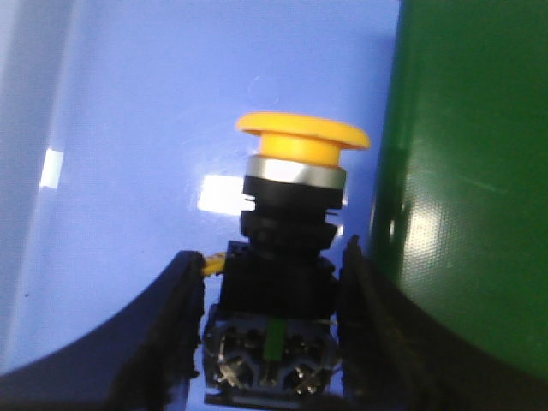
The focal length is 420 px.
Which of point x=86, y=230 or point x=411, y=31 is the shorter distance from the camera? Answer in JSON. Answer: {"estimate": "point x=411, y=31"}
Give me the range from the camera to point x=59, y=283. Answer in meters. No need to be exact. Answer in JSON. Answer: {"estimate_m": 0.22}
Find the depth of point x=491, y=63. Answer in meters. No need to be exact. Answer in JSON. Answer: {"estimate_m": 0.15}
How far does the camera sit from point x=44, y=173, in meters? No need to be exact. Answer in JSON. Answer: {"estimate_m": 0.22}
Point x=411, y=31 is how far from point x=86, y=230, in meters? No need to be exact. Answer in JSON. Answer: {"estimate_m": 0.18}
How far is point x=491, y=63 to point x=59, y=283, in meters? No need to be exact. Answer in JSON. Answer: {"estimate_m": 0.22}
